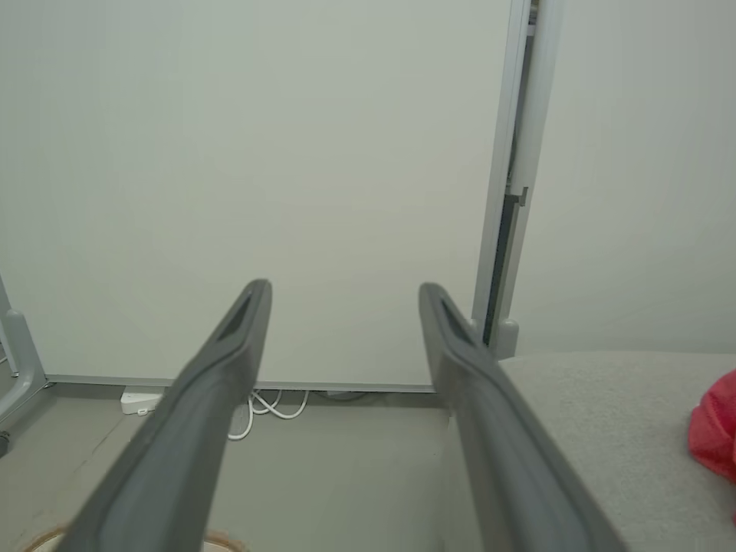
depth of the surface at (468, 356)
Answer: 7.9 cm
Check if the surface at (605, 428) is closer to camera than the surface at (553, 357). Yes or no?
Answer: Yes
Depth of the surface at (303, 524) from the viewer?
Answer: 60.8 cm
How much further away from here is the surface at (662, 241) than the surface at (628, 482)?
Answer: 41.4 cm
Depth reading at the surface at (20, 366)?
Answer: 77.8 cm
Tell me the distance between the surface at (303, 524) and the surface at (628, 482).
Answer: 51.1 cm
